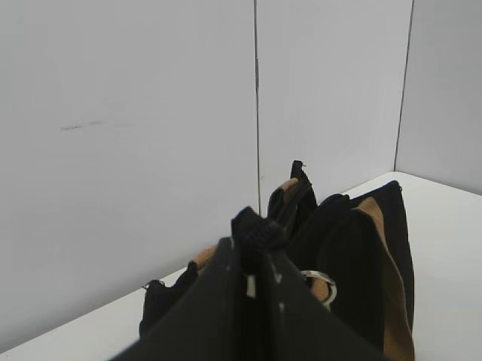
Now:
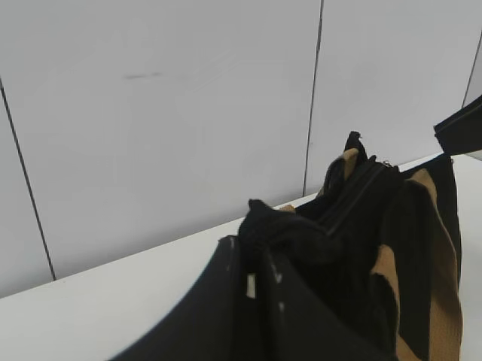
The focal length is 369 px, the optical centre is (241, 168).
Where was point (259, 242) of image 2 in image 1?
on the gripper
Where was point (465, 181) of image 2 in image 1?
[409, 201]
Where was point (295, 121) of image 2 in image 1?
[243, 158]
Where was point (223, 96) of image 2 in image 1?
[168, 139]
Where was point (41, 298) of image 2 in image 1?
out of view
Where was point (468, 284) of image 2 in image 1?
[423, 301]
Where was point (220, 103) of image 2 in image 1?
[166, 146]
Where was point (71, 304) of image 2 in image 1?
out of view
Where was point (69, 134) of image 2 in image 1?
[5, 192]
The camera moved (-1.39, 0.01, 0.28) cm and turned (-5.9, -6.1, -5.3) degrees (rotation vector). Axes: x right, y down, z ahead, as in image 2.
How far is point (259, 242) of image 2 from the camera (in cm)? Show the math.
Match in image 1: it moves with the camera, so can't triangulate
Estimated depth ≈ 11.2 cm
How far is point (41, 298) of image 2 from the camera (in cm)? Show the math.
Match in image 1: out of view, so can't triangulate
Estimated depth ≈ 42.6 cm
